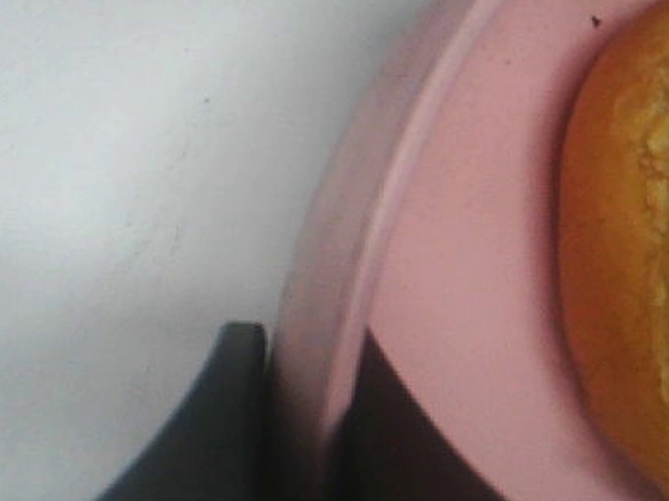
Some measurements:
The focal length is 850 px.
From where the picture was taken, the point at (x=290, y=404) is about 9.7cm away.
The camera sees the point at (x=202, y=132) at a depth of 18.4cm.
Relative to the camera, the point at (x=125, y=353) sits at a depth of 18.1cm.
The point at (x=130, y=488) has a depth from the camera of 7.7cm.
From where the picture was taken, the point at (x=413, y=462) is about 8.6cm away.
